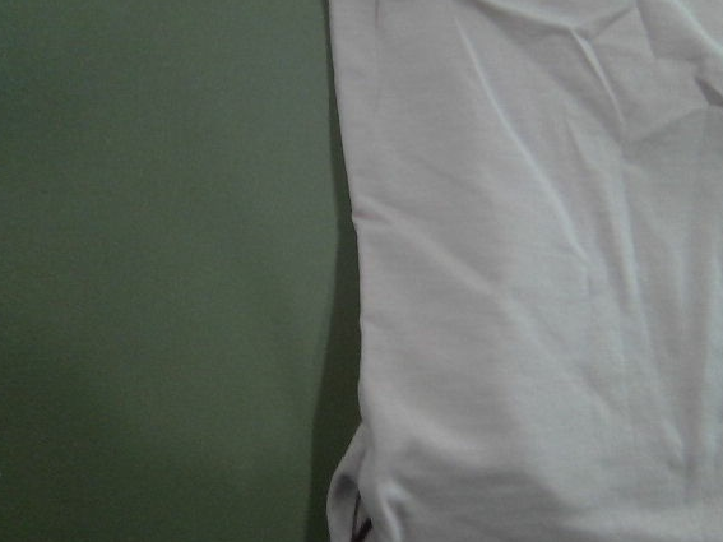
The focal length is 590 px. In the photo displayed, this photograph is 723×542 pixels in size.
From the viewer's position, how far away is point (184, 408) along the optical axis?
0.530 feet

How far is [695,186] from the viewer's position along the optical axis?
20.4cm

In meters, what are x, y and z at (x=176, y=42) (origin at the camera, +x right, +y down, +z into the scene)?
(-0.057, -0.070, 0.183)

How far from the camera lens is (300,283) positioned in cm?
17.5

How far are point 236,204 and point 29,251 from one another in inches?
2.28

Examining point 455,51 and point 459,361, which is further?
point 455,51

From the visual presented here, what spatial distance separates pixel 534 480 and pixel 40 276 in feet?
0.490

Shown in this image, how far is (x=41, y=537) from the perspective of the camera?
0.149 meters

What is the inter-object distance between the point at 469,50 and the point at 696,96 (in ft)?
0.274

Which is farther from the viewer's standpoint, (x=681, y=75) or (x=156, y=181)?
(x=681, y=75)

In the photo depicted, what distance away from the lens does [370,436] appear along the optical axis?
163 millimetres

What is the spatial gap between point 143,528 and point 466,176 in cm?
13.9

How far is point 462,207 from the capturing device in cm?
18.9

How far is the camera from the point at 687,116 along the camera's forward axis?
8.23 inches

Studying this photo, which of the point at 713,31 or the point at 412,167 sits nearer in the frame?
the point at 412,167

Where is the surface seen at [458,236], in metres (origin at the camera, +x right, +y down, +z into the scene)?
(0.030, -0.011, 0.187)

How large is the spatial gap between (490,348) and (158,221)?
0.104 m

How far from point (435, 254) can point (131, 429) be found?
0.330ft

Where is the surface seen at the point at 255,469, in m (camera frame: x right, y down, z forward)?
(-0.029, 0.055, 0.162)

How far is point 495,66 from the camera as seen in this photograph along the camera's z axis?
0.659 feet

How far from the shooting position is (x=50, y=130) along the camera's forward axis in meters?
0.171
